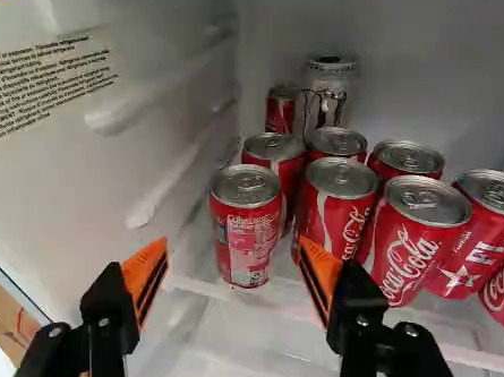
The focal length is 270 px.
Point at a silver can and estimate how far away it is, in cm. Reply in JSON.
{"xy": [329, 76], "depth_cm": 27.6}
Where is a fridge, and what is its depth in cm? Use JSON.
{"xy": [59, 106], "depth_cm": 13.5}
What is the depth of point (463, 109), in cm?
32.6
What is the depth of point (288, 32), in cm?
33.3
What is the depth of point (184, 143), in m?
0.266
